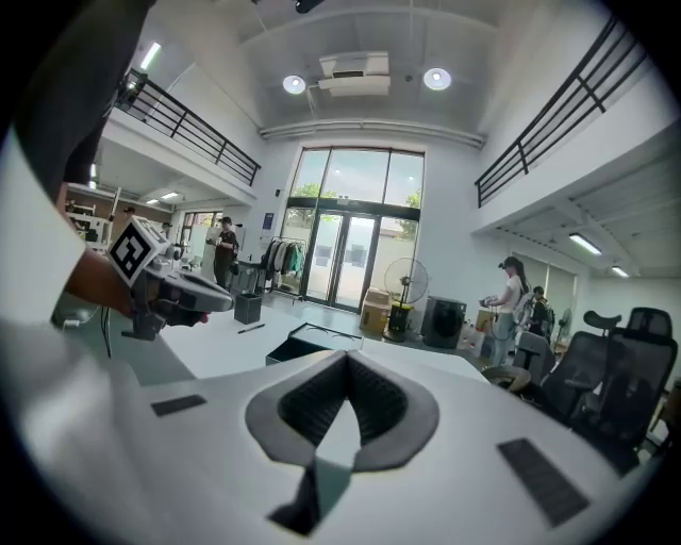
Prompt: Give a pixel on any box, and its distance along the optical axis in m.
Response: (310,344), 0.5 m

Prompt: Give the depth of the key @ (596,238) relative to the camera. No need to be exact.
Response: key not found

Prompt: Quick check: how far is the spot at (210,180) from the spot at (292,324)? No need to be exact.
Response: 4.0 m

